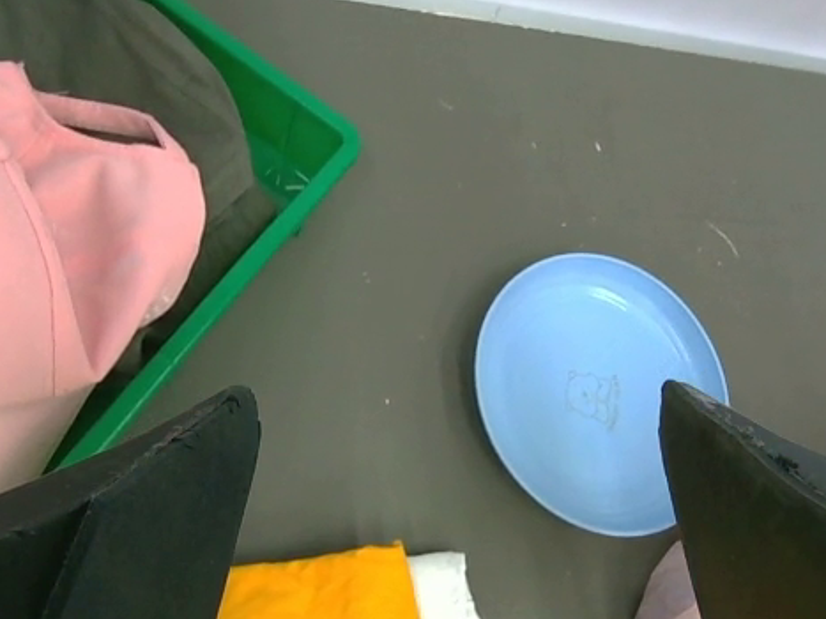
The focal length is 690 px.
Operator: Please say distance from gripper finger tip until the pink cap located at (0, 296). [centimetres]
Robot: 22.7 cm
Operator: Please say distance from gripper finger tip until the green tray located at (303, 152). [centimetres]
Robot: 35.2 cm
Operator: Please say distance from gripper finger tip until the light blue plate located at (602, 391). [centimetres]
Robot: 36.9 cm
